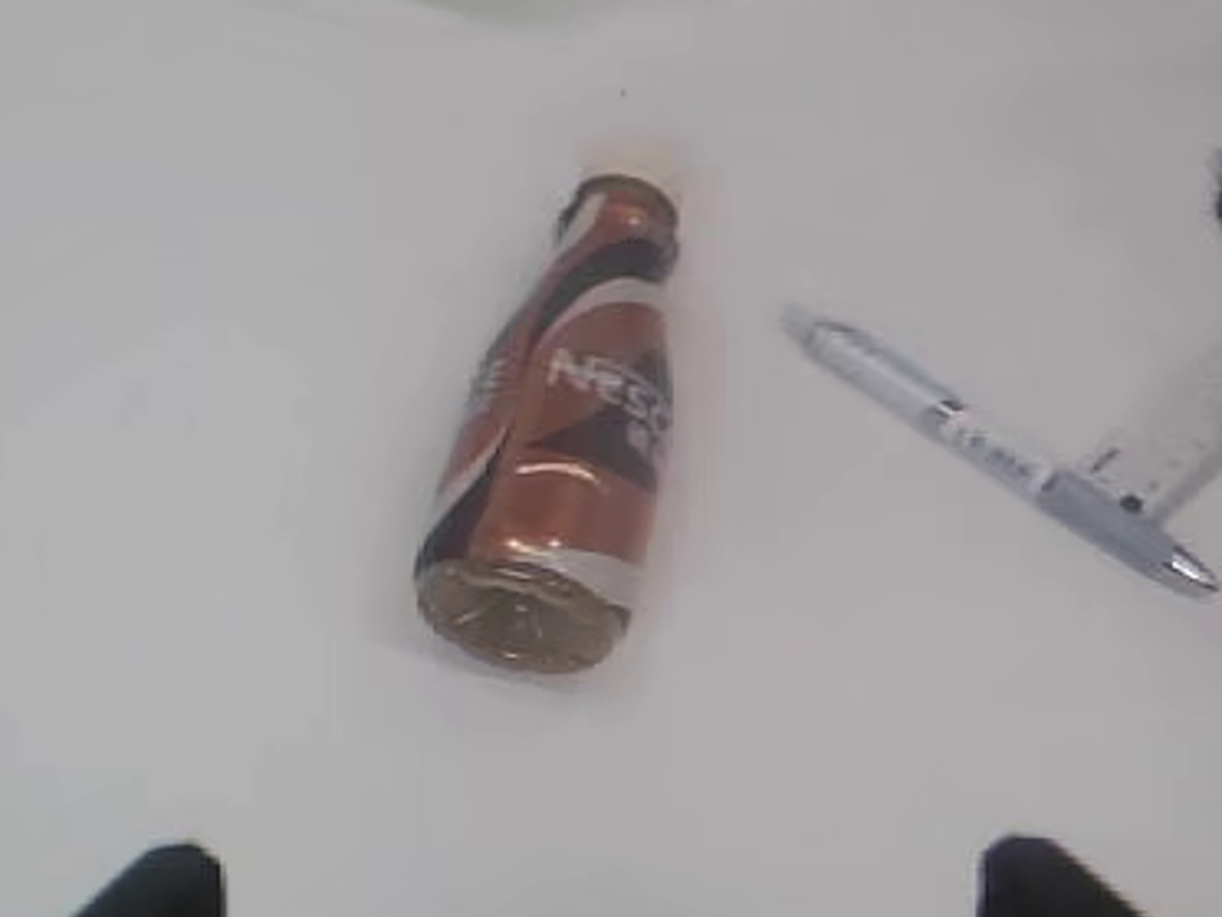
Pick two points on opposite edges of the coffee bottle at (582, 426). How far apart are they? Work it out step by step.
Actual span ~ 5.5 cm
Opposite edges: (472, 391), (666, 453)
Apparent span = sqrt((666 - 472)**2 + (453 - 391)**2) = 204 px
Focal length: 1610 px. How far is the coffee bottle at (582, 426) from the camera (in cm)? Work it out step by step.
Depth = focal length * actual span / apparent span = 1610 * 5.5 / 204 = 43.4 cm
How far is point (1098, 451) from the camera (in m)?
0.493
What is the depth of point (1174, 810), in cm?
44.0
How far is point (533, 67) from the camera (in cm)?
55.0
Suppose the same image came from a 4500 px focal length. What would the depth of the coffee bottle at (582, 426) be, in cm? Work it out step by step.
Depth = focal length * actual span / apparent span = 4500 * 5.5 / 204 = 121.3 cm
